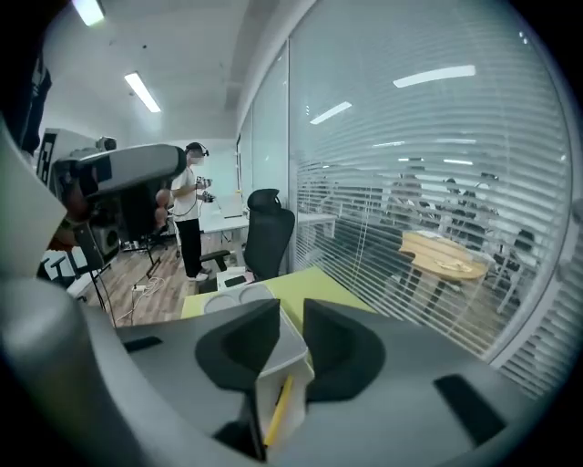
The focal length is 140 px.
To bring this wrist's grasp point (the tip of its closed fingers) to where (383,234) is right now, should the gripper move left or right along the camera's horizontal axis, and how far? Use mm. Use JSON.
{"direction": "right", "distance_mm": 294}

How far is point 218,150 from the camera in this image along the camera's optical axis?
9.552 feet

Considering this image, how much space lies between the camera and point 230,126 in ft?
9.289

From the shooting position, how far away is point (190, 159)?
4.076ft

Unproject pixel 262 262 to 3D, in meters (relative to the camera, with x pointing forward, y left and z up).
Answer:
(0.976, 0.211, -0.227)

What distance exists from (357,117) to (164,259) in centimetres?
326.0

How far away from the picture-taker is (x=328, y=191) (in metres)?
0.576

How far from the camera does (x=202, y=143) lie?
2.701m

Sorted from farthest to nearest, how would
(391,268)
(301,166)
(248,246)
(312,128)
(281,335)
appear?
(248,246)
(301,166)
(312,128)
(391,268)
(281,335)

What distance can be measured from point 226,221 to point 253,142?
40.87 inches

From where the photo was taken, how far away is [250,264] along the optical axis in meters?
1.089

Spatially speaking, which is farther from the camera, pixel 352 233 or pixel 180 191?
pixel 180 191

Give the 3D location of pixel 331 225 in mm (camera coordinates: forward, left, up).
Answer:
(601, -176, 24)

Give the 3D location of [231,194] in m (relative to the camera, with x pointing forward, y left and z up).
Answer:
(1.529, 0.710, 0.431)

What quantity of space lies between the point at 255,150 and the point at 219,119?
2.573m

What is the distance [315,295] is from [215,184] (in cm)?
362.3

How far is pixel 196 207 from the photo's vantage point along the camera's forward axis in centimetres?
139.1

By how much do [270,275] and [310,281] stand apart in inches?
16.46

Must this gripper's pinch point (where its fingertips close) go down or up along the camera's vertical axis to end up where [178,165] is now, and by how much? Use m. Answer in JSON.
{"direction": "up", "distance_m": 0.109}

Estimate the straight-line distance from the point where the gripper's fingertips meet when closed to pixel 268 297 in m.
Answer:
0.304

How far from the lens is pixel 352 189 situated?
0.460 m

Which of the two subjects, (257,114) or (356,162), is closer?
(356,162)

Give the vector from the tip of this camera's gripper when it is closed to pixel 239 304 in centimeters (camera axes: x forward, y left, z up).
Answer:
(22.8, 13.5, -14.5)

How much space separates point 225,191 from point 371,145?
3611 mm

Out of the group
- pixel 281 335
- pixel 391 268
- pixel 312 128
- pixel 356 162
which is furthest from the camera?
pixel 312 128

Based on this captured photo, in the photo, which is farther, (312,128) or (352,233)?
(312,128)

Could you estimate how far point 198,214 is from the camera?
144.0 centimetres
